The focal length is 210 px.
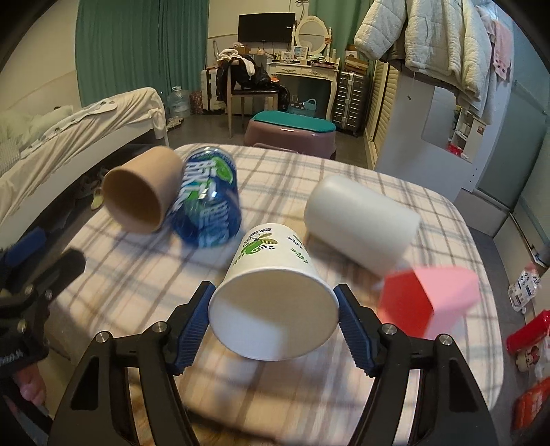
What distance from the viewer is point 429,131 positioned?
0.83m

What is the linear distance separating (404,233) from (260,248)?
0.12 m

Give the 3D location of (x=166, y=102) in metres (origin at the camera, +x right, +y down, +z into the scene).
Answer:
(-1.446, -1.720, 2.185)

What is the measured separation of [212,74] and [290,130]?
7.191ft

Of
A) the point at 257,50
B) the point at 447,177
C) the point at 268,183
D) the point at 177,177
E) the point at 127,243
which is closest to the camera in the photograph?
the point at 127,243

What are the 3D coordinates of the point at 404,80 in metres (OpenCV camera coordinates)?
(0.629, -0.727, 0.688)

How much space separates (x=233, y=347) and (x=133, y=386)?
10.5 cm

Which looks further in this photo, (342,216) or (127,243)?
(127,243)

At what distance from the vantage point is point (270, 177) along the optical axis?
1.014 feet

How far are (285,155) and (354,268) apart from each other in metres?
0.24

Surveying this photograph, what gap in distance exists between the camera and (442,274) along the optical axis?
0.12 metres

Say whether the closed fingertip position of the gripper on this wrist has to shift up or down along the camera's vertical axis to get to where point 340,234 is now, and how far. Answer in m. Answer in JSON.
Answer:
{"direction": "up", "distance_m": 0.033}

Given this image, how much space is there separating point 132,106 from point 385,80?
193.1 cm

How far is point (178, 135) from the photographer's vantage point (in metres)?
1.83

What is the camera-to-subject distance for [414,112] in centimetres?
78.4

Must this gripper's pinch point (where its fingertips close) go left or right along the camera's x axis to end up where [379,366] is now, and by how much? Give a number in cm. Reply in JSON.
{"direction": "right", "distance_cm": 3.5}

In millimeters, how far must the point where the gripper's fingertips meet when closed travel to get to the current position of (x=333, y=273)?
85

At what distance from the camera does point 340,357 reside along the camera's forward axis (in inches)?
5.34

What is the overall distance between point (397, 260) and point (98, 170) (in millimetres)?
1801

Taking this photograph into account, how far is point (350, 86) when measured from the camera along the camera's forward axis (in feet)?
5.38

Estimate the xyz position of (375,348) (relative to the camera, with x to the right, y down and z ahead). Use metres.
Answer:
(0.037, 0.043, 0.062)

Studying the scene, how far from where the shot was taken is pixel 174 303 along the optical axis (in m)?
0.16

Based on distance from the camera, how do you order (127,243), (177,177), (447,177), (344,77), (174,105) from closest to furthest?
(127,243)
(177,177)
(447,177)
(344,77)
(174,105)

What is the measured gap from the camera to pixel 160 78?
2446 millimetres

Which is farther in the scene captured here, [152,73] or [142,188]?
[152,73]

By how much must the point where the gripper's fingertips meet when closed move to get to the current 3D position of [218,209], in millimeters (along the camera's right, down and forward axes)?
(-49, -55, 46)
